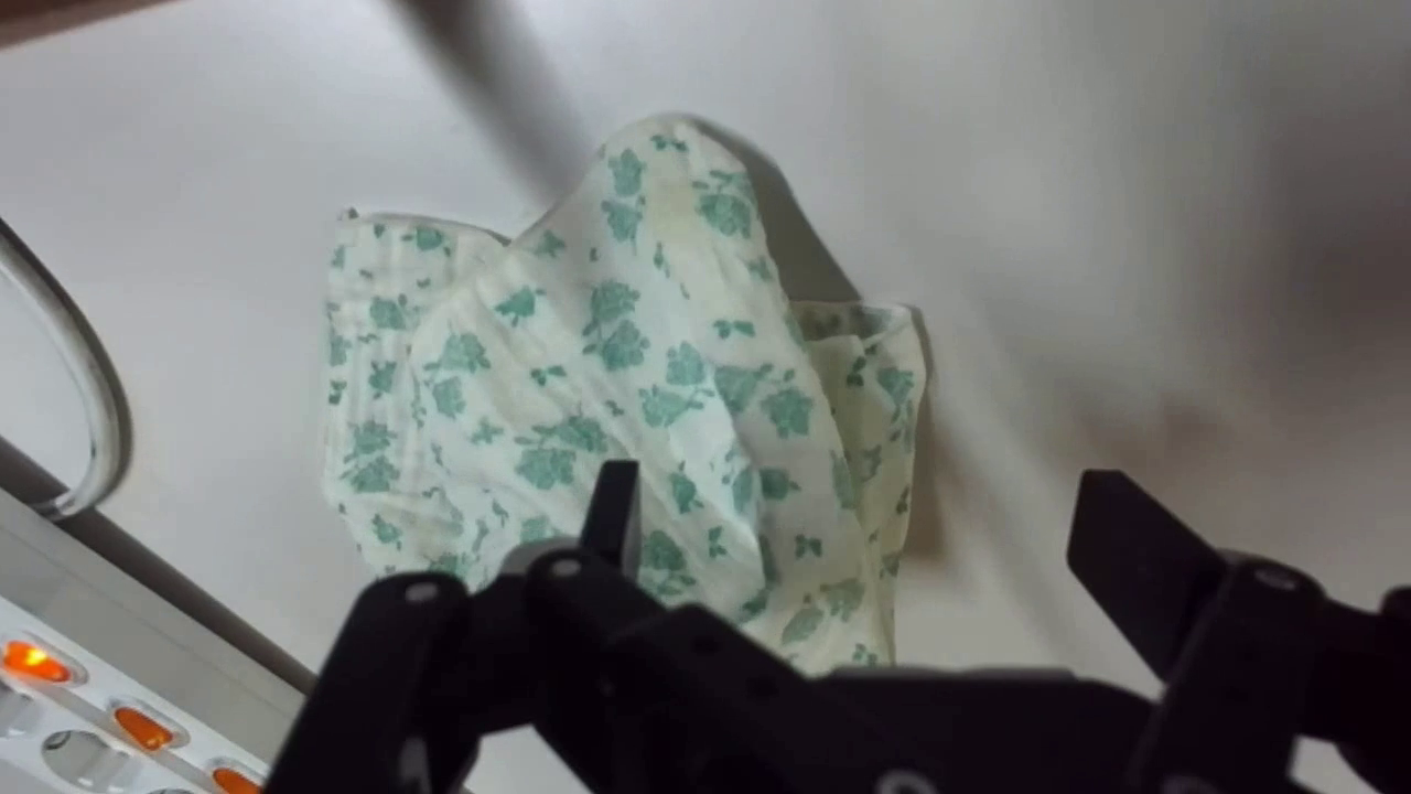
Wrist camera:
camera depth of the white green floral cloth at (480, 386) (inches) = 8.7
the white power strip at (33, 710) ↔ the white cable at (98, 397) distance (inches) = 4.9
